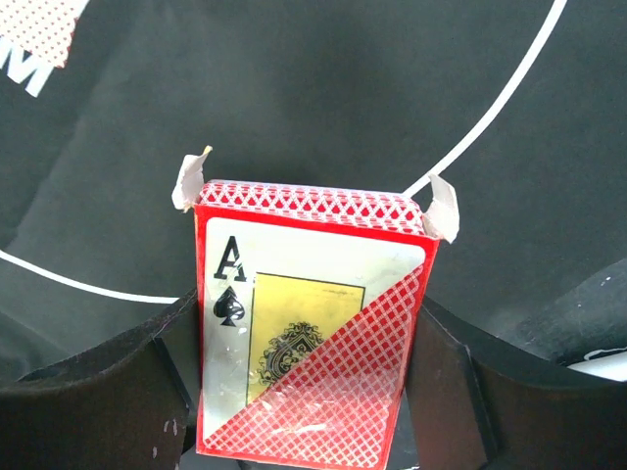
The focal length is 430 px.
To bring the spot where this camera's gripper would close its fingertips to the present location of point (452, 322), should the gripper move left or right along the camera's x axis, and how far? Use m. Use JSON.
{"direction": "right", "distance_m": 0.037}

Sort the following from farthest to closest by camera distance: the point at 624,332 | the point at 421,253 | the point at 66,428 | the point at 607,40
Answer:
the point at 624,332
the point at 607,40
the point at 421,253
the point at 66,428

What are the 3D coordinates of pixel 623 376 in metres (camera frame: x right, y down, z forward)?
(0.158, 0.072, 0.214)

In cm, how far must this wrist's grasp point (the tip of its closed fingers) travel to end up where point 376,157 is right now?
7.4

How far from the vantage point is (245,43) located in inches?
6.67

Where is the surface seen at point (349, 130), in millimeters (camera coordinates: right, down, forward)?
(15, -45, 183)

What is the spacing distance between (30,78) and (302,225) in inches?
6.01

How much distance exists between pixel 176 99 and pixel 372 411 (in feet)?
0.48

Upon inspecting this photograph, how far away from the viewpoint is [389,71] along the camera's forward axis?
0.17 meters

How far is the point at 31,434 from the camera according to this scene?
0.170 feet

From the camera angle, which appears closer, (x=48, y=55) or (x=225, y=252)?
(x=225, y=252)

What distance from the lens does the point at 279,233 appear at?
115mm

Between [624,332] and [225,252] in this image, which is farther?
[624,332]

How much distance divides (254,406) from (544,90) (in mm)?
162

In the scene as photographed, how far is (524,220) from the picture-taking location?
197 millimetres

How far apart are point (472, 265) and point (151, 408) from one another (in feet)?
0.55

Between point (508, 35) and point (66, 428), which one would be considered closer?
point (66, 428)

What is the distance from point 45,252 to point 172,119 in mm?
109

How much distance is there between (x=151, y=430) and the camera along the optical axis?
0.285 feet

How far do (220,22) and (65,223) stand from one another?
0.13 meters

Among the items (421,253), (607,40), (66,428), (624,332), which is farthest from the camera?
(624,332)

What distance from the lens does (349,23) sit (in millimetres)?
163

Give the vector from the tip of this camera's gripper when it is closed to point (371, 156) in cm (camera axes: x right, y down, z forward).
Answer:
(2.8, -5.5, 3.9)

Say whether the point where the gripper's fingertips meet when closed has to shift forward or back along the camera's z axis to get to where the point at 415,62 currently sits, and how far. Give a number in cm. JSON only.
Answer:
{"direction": "forward", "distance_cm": 1.9}

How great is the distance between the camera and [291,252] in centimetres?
11.6

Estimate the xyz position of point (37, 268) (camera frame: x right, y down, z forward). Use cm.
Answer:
(-15.2, 1.9, 23.2)

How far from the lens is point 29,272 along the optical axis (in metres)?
0.23
